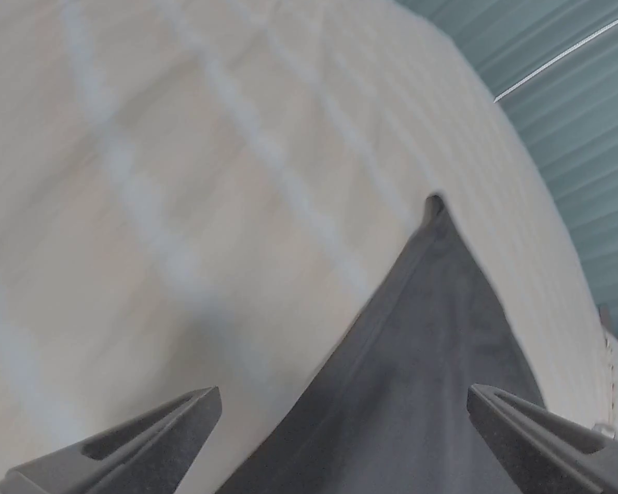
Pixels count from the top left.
Input: How far would I have to move to get from the surface at (165, 43) to the surface at (277, 309) in a straight line? Round it.
Output: 18cm.
Input: Which is the far one, the surface at (543, 56) or the surface at (340, 86)?
Output: The surface at (543, 56).
Input: the camera and the surface at (446, 120) more than 51cm apart? True or false?
Output: False.
Input: How far into the scene is the surface at (165, 43), counting from the camera? Round it.
Output: 14cm.
Input: Estimate how far the surface at (446, 120) lies from the surface at (340, 86) in the physical scene. Round it.
Output: 21cm.
Input: Which one is closer up, the surface at (178, 53) or the surface at (277, 309)?
Output: The surface at (277, 309).
Input: How far does the camera sit from the surface at (415, 389)? Round it.
Output: 14cm.
